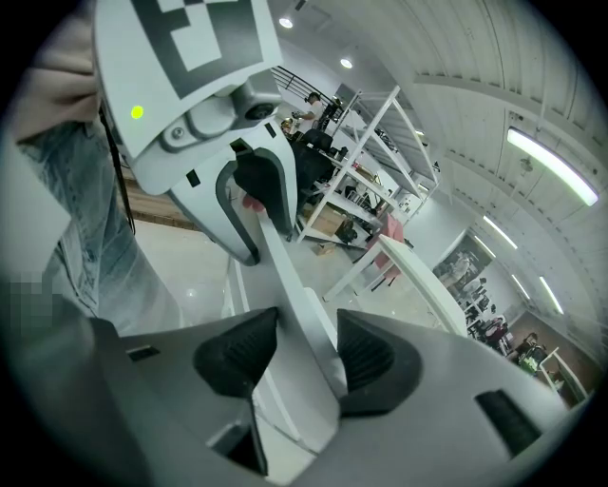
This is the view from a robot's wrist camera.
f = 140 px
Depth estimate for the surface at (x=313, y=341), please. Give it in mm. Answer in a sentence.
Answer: Along the camera's viewing axis, the surface at (x=313, y=341) is 85 mm out.
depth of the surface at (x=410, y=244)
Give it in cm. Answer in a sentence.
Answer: Along the camera's viewing axis, the surface at (x=410, y=244) is 539.3 cm out.
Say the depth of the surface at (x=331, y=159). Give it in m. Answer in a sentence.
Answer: Looking through the camera, the surface at (x=331, y=159) is about 1.483 m away.
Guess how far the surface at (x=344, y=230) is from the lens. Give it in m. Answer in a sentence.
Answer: From where the picture was taken, the surface at (x=344, y=230) is about 2.007 m away.
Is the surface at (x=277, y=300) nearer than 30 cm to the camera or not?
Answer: Yep.
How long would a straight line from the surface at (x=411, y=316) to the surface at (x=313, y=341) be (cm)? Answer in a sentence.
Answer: A string stretched from the surface at (x=411, y=316) to the surface at (x=313, y=341) would measure 267.6 cm.
